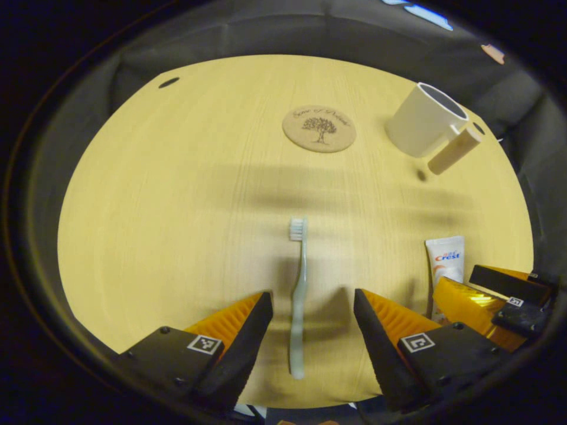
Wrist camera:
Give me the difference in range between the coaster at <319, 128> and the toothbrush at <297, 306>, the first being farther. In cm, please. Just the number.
6.6
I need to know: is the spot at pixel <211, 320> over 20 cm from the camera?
no
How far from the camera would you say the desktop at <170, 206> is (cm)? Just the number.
18.2
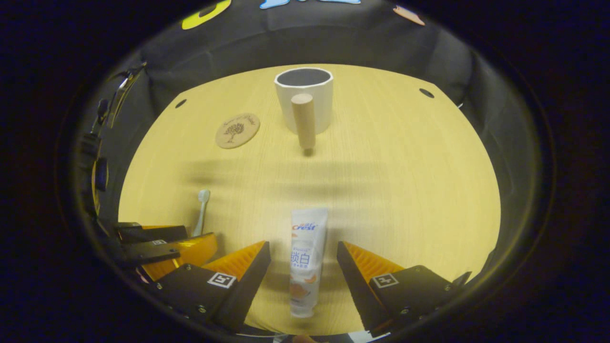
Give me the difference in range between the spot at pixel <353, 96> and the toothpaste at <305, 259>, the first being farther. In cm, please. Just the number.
13.8
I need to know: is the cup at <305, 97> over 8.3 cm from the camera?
yes
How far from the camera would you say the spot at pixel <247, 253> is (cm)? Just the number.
11.2
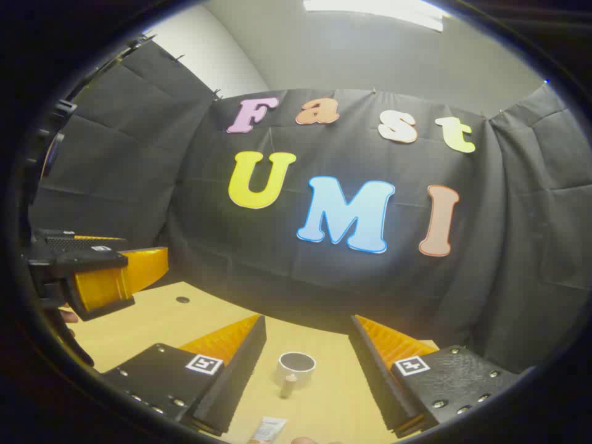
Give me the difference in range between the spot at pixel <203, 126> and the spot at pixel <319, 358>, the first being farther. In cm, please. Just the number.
60.3
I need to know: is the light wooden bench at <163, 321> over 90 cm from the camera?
no
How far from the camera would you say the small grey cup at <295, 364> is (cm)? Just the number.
33.9
